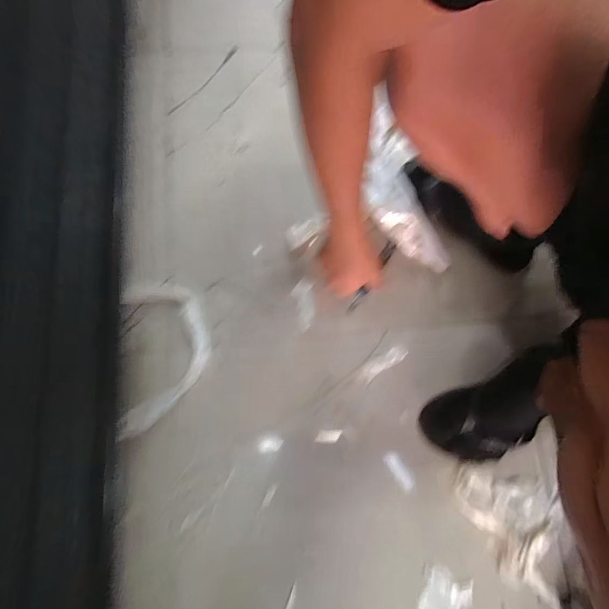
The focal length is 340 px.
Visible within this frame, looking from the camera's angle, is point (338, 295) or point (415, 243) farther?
point (415, 243)

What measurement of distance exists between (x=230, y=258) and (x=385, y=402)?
36.8 cm

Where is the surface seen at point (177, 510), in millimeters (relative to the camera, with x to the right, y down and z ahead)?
(-190, 306, 505)

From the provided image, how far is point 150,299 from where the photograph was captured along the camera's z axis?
1.903 ft

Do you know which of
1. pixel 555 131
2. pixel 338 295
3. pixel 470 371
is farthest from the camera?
pixel 470 371

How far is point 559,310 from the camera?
599mm

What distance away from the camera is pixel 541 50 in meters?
0.256

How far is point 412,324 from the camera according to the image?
0.592 metres

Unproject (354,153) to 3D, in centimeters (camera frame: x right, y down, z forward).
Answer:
(5.0, -15.0, 33.8)

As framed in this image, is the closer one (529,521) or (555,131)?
(555,131)

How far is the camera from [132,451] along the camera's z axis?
52.7 centimetres

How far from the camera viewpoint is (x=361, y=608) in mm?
518

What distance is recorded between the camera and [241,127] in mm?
662

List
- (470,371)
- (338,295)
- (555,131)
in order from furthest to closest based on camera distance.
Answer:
(470,371)
(338,295)
(555,131)

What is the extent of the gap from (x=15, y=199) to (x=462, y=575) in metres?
1.185

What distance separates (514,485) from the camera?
544mm

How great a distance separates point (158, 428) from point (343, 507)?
323 mm

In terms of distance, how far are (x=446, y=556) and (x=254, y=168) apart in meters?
0.749

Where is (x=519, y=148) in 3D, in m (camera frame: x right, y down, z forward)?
(0.215, -0.156, 0.340)

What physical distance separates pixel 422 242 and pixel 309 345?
0.271 m

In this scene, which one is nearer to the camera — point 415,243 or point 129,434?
point 129,434

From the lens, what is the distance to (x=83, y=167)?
87.4cm

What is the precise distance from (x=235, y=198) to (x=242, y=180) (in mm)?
40
